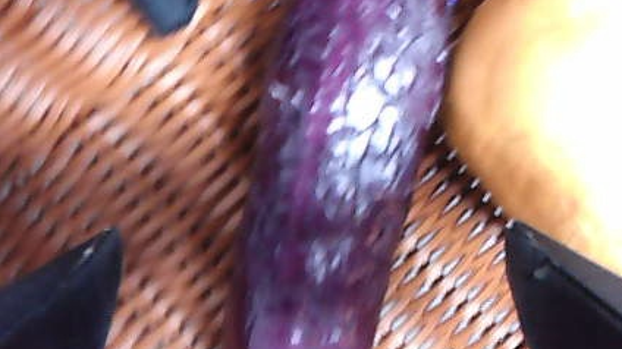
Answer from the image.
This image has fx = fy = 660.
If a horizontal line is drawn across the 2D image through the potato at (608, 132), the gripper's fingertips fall below it.
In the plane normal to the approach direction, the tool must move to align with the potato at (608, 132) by 5.7 cm right and 2.3 cm up.
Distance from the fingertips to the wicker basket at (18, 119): 8.0 cm.
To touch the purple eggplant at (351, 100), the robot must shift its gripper 0.7 cm right, 2.9 cm up and 0.7 cm forward.
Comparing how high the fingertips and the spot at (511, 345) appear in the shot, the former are higher.
